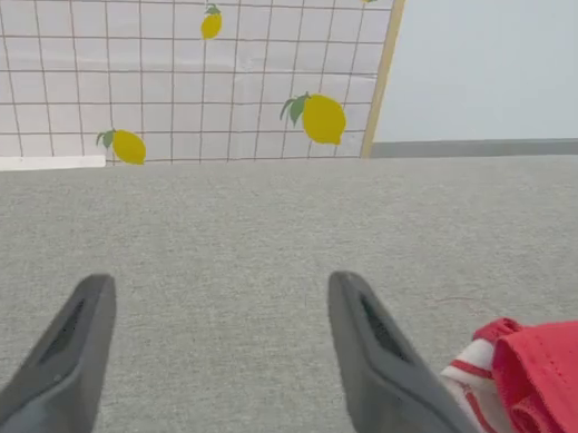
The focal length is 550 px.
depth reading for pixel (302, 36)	89.3 centimetres
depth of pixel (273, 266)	28.9 centimetres
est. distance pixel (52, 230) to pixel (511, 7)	111.3 centimetres
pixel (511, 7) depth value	116.1 centimetres
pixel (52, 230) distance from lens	29.5 centimetres
